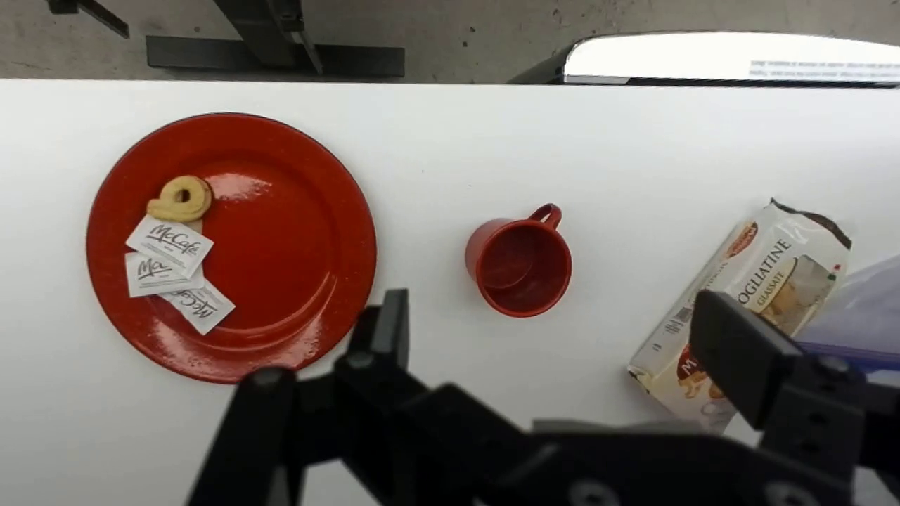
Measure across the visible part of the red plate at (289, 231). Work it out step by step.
Actual size ≈ 26.2 cm
Edge pixels: (90, 277), (371, 215)
Size in pixels = √((371 - 90)² + (277 - 215)²) = 288 px
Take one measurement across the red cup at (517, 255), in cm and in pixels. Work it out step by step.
Actual size ≈ 9.5 cm
Edge pixels: (507, 219), (535, 315)
Size in pixels = √((535 - 507)² + (315 - 219)²) = 100 px
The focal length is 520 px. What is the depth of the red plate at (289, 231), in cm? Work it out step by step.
Depth = focal length × actual size / size in pixels = 520 × 26.2 / 288 = 47.3 cm
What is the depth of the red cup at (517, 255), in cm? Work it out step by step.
Depth = focal length × actual size / size in pixels = 520 × 9.5 / 100 = 49.4 cm
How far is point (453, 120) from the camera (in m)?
0.524
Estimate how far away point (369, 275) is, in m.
0.513
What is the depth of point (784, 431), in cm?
8.8
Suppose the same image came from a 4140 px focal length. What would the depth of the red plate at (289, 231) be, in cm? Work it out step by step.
Depth = focal length × actual size / size in pixels = 4140 × 26.2 / 288 = 376.6 cm
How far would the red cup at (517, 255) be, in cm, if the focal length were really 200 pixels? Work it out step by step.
Depth = focal length × actual size / size in pixels = 200 × 9.5 / 100 = 19.0 cm
